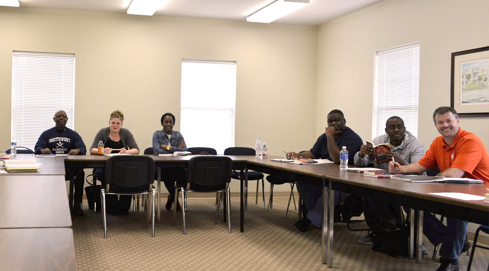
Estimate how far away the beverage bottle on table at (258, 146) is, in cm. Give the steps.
Edges: (259, 136), (258, 157)
Physical span ≈ 28.1 cm
Span in the image = √((259 - 258)² + (157 - 136)²) = 21 px
Focal length ≈ 450 px
Depth = focal length × physical span / span in the image = 450 × 28.1 / 21 = 602.1 cm
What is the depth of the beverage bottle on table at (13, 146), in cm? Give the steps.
Edges: (13, 138), (13, 155)
Physical span ≈ 18.8 cm
Span in the image = 155 - 138 = 17 px
Depth = focal length × physical span / span in the image = 450 × 18.8 / 17 = 497.6 cm
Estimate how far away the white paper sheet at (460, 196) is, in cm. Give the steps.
Edges: (431, 192), (482, 200)
Physical span ≈ 24.7 cm
Span in the image = √((482 - 431)² + (200 - 192)²) = 52 px
Depth = focal length × physical span / span in the image = 450 × 24.7 / 52 = 213.8 cm
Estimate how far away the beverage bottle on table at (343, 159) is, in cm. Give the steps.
Edges: (343, 146), (343, 170)
Physical span ≈ 20.1 cm
Span in the image = 170 - 146 = 24 px
Depth = focal length × physical span / span in the image = 450 × 20.1 / 24 = 376.9 cm
